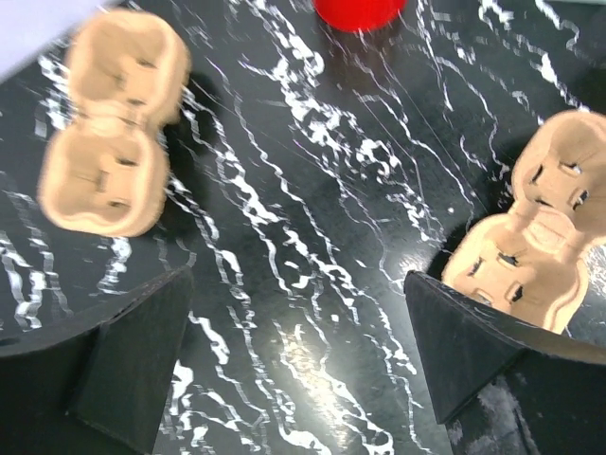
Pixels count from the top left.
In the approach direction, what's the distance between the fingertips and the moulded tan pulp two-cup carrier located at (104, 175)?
approx. 8.1 in
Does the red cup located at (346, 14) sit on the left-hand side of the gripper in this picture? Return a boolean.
false
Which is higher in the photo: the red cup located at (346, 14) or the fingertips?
the red cup located at (346, 14)
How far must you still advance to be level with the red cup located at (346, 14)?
approx. 12.9 in
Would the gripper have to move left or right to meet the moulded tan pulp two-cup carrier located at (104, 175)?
left
